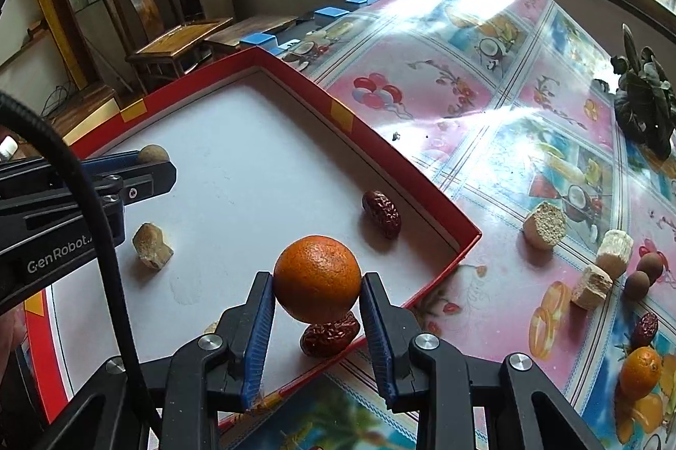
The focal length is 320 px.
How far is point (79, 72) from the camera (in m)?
1.366
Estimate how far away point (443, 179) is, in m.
0.214
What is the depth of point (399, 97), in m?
0.268
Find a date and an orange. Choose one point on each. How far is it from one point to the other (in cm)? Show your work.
Date: pixel (379, 207), depth ≈ 17.6 cm
Orange: pixel (316, 274), depth ≈ 10.9 cm
Offset across the image ≈ 4.3 cm
Depth offset = 17.6 - 10.9 = 6.7 cm
Straight-line distance = √(offset across the image² + depth offset²) = √(4.3² + 6.7²) = 8.0 cm
